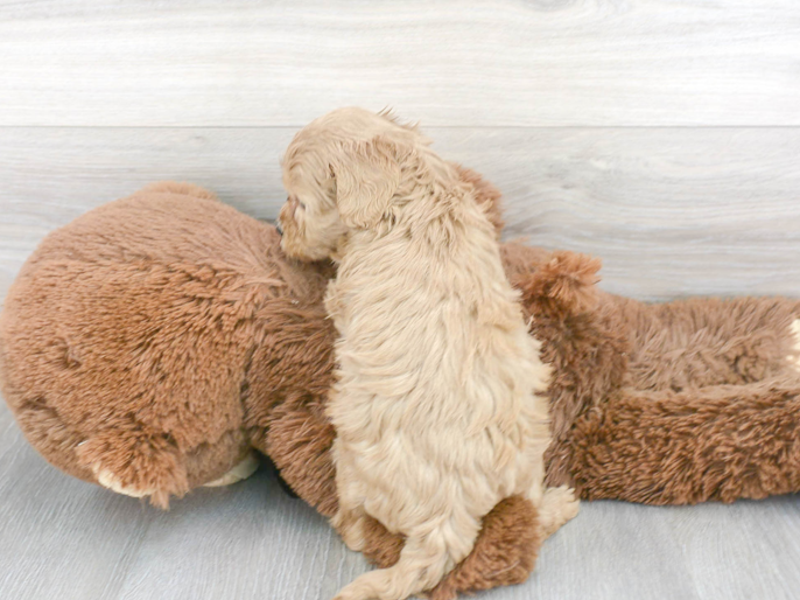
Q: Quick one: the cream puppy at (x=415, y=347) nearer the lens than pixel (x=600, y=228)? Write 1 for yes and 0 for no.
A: 1
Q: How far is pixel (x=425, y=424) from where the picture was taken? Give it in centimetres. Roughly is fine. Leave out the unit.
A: 62
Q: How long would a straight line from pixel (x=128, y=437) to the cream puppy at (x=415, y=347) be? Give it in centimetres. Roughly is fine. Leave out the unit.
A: 19
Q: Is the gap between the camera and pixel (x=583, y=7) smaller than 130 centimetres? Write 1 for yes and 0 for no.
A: 1
